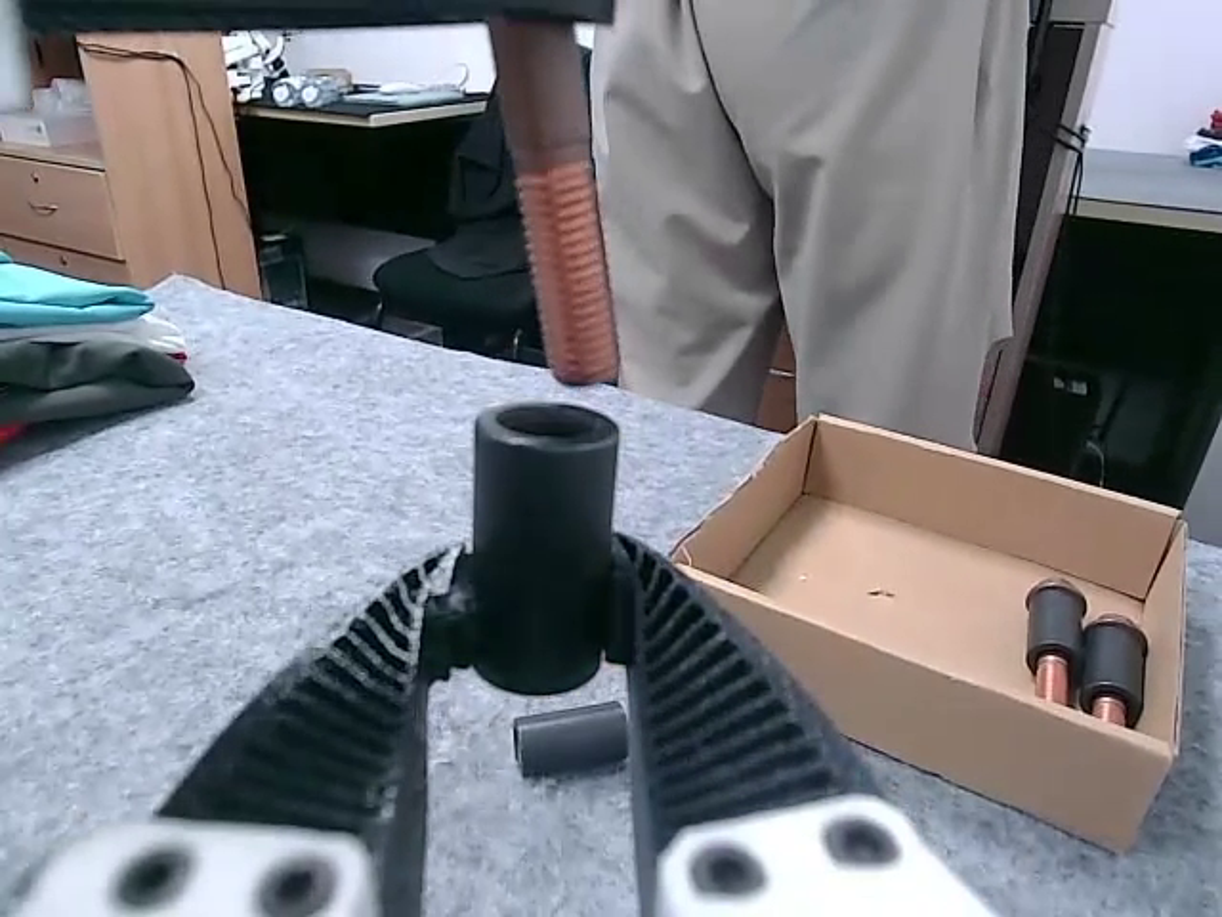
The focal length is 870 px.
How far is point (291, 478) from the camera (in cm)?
42.6
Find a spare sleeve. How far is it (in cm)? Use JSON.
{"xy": [569, 738], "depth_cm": 26.0}
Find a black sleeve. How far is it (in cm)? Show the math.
Pixel: (545, 545)
Edges: (538, 694), (548, 404)
Span in pixels = sqrt((548 - 538)**2 + (694 - 404)**2) = 290 px
Actual span ~ 4.2 cm
Distance from the camera = focal length * actual span / span in pixels = 870 * 4.2 / 290 = 12.6 cm
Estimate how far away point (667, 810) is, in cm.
8.8
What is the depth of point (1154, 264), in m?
1.28
